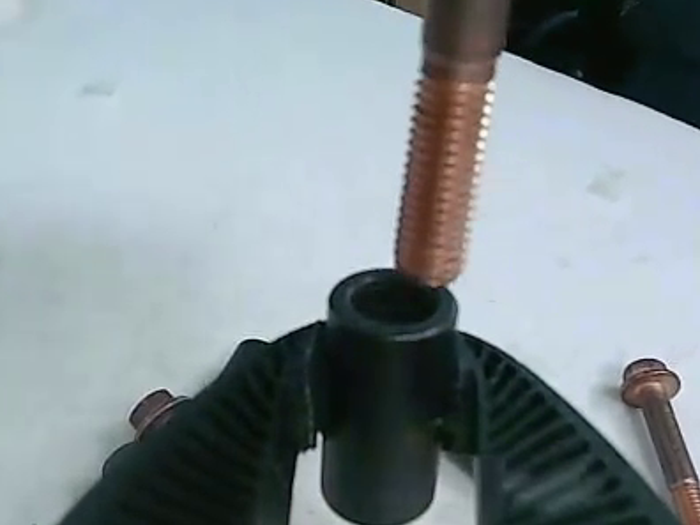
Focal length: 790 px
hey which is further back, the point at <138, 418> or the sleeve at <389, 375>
The point at <138, 418>

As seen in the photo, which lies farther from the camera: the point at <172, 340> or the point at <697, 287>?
The point at <697, 287>

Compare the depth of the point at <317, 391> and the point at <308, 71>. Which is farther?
The point at <308, 71>

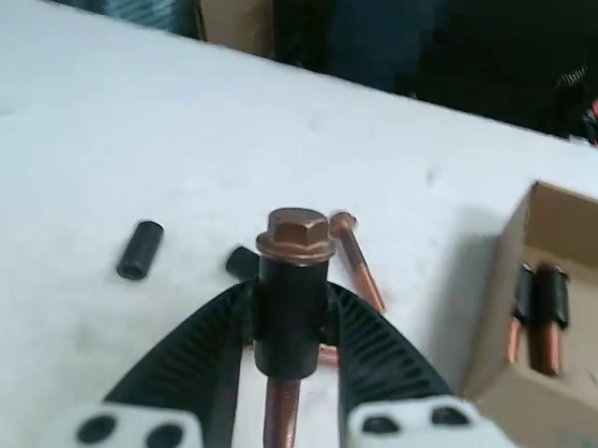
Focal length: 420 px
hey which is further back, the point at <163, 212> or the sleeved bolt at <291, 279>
The point at <163, 212>

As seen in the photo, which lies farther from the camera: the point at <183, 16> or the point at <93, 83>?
The point at <183, 16>

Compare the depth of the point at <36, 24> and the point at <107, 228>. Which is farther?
The point at <36, 24>

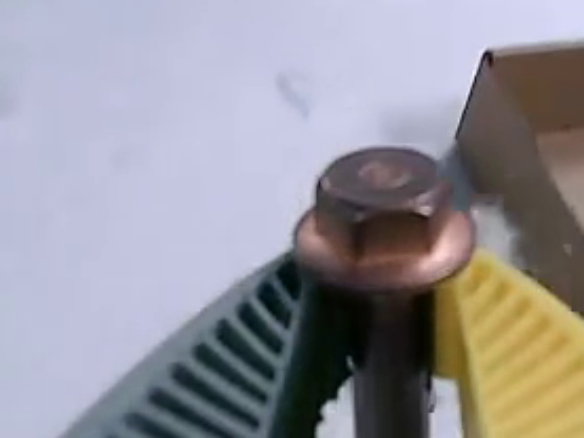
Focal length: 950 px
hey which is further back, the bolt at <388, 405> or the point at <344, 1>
The point at <344, 1>

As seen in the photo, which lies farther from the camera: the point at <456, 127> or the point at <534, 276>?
The point at <456, 127>

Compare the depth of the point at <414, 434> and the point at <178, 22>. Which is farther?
The point at <178, 22>

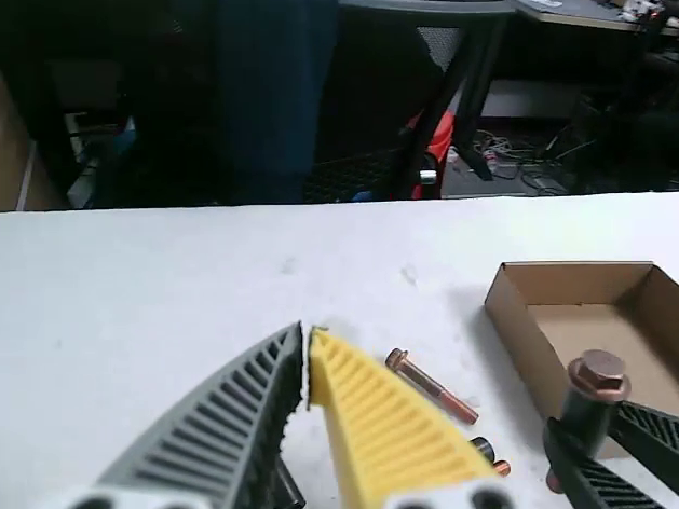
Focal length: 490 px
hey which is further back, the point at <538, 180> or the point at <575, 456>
The point at <538, 180>

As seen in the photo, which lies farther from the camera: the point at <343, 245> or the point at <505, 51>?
The point at <505, 51>

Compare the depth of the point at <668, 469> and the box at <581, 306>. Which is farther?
The box at <581, 306>

